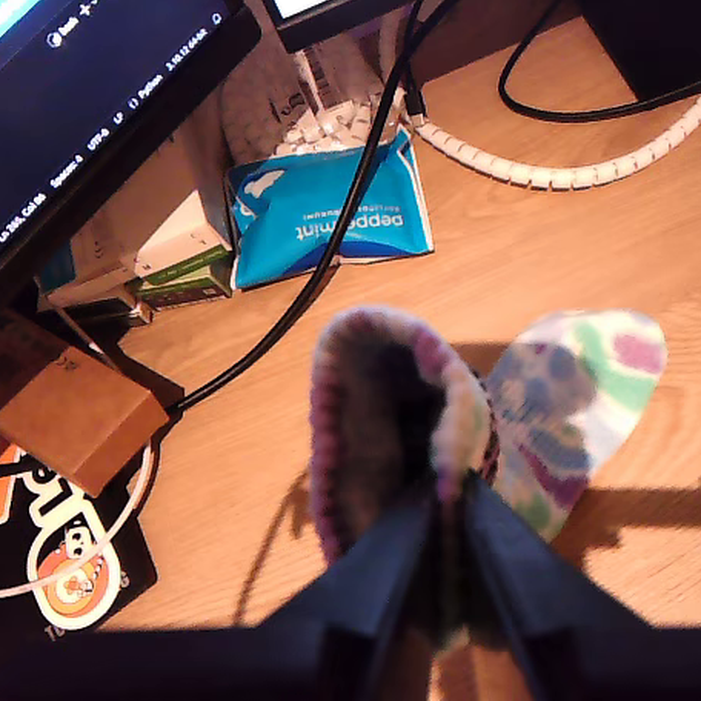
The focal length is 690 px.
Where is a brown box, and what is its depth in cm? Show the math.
Pixel: (53, 400)
Endpoints: (21, 446), (83, 353)
Span in the image = sqrt((83 - 21)**2 + (446 - 353)**2) = 112 px
True span ~ 5.3 cm
Distance = focal length * true span / span in the image = 690 * 5.3 / 112 = 32.7 cm
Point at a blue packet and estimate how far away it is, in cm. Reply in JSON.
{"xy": [288, 197], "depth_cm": 39.5}
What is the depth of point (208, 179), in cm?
39.5
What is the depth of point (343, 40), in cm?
44.1
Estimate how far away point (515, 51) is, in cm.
44.2
